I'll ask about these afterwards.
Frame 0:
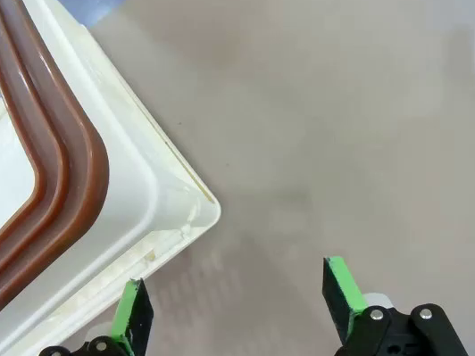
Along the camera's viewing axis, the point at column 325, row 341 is 244 mm out.
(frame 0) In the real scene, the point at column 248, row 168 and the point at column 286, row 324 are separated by 136 mm, point to point.
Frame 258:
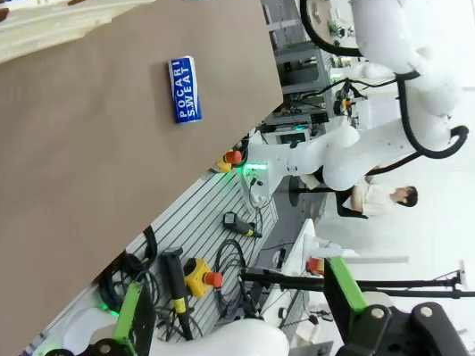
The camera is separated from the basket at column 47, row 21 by 257 mm.
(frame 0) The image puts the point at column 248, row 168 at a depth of 271 mm.
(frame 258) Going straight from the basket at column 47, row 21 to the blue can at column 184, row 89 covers 374 mm.
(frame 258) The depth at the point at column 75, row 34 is 393 mm.
